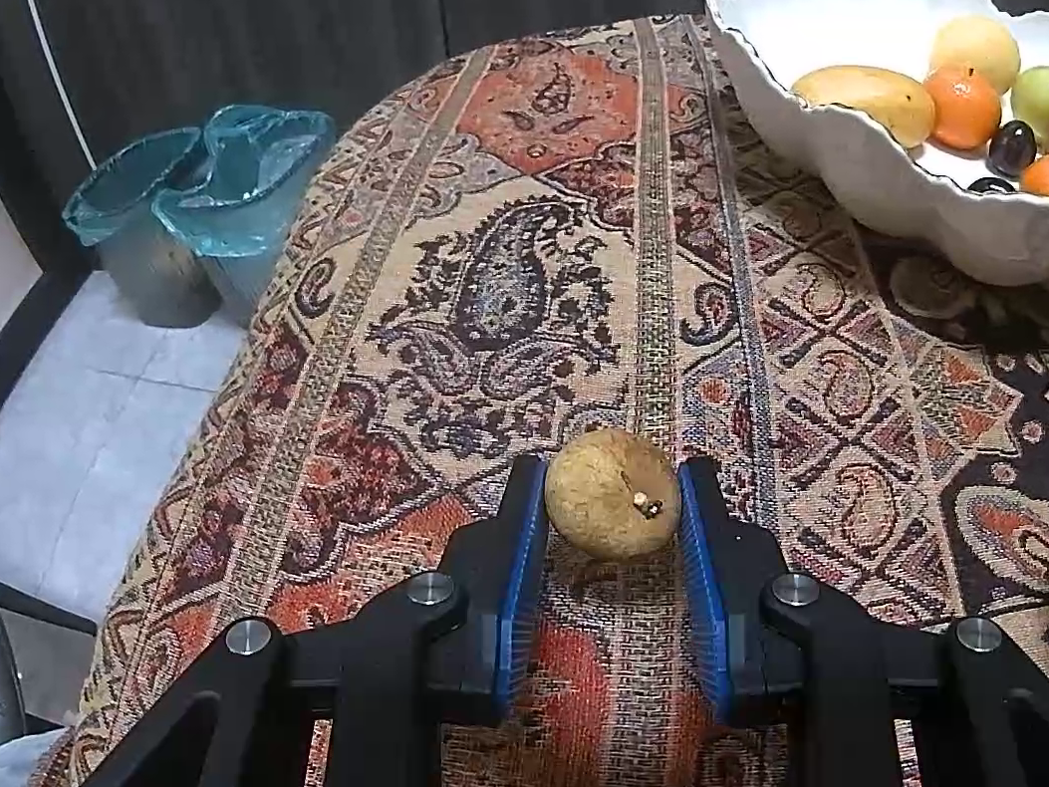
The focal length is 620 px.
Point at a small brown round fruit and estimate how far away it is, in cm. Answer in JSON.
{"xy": [613, 493], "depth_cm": 10.7}
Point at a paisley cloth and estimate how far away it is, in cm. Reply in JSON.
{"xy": [518, 261], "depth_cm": 21.5}
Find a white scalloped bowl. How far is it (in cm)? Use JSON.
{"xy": [869, 161], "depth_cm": 17.4}
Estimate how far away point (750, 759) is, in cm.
10.7
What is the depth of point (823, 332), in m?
0.196
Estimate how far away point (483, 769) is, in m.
0.105
